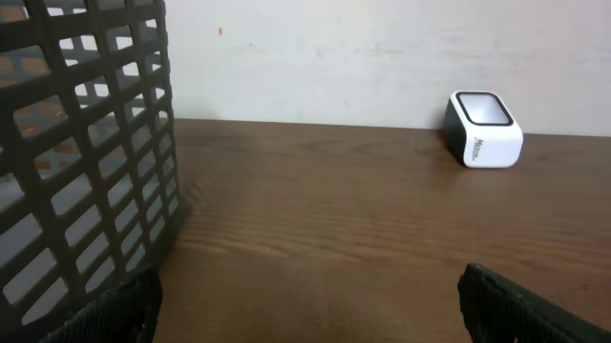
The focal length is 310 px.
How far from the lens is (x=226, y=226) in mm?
364

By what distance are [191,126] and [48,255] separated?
0.469 meters

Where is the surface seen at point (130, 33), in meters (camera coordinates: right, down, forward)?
(-0.121, -0.094, 0.209)

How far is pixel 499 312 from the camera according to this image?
0.238ft

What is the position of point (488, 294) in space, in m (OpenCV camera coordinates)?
(0.046, 0.031, 0.078)

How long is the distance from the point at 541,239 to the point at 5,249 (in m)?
0.459

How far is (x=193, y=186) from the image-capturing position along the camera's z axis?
0.434m

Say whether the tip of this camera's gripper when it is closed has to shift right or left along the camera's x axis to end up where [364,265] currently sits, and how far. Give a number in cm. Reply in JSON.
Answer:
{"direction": "right", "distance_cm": 5.9}

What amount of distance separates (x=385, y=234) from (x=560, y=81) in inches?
18.54

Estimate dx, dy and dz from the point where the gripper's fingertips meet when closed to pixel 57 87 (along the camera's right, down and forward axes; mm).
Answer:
(-122, -76, 56)

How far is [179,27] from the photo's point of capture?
552 mm

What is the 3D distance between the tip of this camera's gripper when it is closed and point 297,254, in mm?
240

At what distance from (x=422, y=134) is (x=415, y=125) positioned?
0.034m

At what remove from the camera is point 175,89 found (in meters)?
0.611

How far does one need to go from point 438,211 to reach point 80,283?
14.48 inches

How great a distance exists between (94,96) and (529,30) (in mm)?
622

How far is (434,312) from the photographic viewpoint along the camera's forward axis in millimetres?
273

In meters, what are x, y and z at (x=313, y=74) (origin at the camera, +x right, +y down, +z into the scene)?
(0.011, -0.181, 0.574)

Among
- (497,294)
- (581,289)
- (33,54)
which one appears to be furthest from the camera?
(581,289)

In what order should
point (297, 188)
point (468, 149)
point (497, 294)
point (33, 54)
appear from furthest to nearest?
point (468, 149), point (297, 188), point (33, 54), point (497, 294)

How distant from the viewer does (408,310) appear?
0.274 meters

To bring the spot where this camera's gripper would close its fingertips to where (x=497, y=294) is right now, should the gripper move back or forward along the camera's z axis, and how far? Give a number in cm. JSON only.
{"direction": "back", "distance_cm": 2.0}

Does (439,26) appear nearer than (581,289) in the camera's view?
No

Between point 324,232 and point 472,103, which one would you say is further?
point 472,103

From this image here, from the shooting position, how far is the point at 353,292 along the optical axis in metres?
0.289

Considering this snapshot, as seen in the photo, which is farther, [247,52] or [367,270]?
[247,52]

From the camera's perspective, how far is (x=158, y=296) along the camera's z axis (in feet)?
0.322
